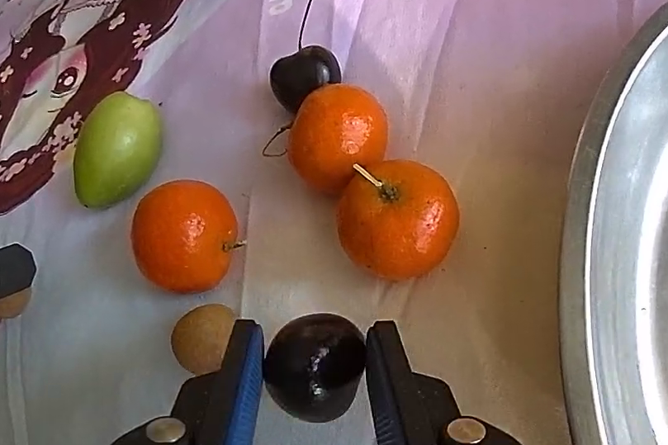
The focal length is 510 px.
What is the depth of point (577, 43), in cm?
16.7
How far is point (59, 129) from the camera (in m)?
0.269
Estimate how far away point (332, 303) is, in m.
0.162
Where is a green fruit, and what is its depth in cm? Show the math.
Position in the image: (117, 149)
Endpoints: (98, 208), (135, 97)
Span in the image = √((135 - 98)² + (208 - 97)²) = 117 px
Physical span ≈ 5.1 cm
Distance from the camera = focal length × physical span / span in the image = 510 × 5.1 / 117 = 22.2 cm
